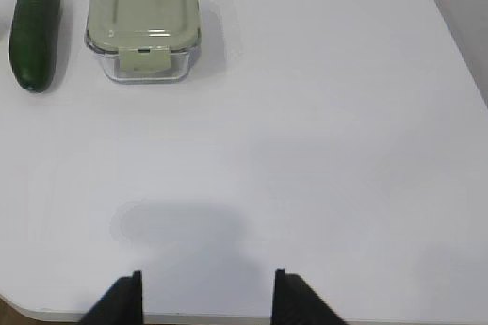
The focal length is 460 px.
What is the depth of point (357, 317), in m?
0.329
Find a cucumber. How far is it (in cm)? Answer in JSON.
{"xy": [35, 40], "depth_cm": 44.6}
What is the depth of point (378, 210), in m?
0.383
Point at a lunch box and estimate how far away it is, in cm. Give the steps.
Position in the image: (141, 39)
Opposite edges: (85, 41), (201, 41)
Span in the image = 201 - 85 = 116 px
True span ≈ 10.5 cm
Distance = focal length × true span / span in the image = 460 × 10.5 / 116 = 41.6 cm
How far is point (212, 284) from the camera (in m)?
0.340
